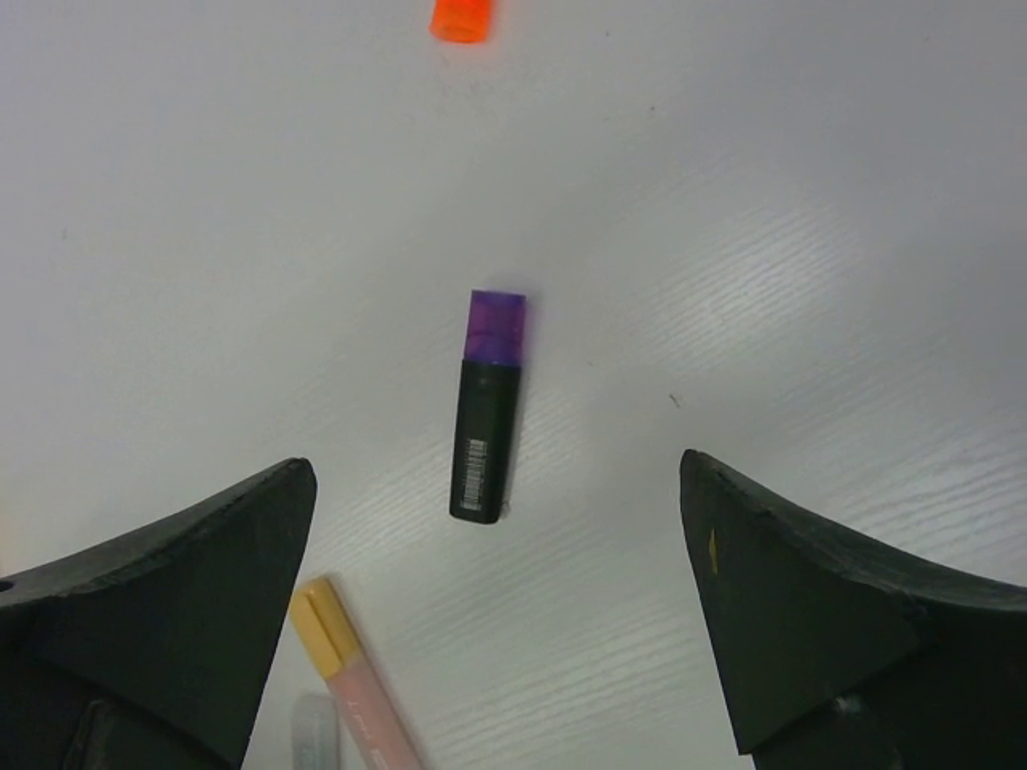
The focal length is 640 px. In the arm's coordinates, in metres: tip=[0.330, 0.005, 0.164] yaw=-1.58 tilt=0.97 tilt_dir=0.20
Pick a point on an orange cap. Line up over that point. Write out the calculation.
Orange cap: pixel (461, 31)
Where the gripper would land: (602, 451)
Gap right in the image ≈ -0.057 m
Gap up in the image ≈ 0.195 m
Image right, in the arm's axes = (cos(yaw), sin(yaw)) = (cos(-1.58), sin(-1.58)) = (-0.009, -1.000)
Image up, in the arm's axes = (-sin(yaw), cos(yaw)) = (1.000, -0.009)
Move = gap right · image right + gap up · image up = -0.057 · (-0.009, -1.000) + 0.195 · (1.000, -0.009) = (0.196, 0.055) m
Target = tip + move = (0.330, 0.005) + (0.196, 0.055) = (0.526, 0.060) m
Length of the move = √(0.196² + 0.055²) = 0.204 m
Already lined up (within 0.02 m)? 0.204 ≥ 0.02, so no
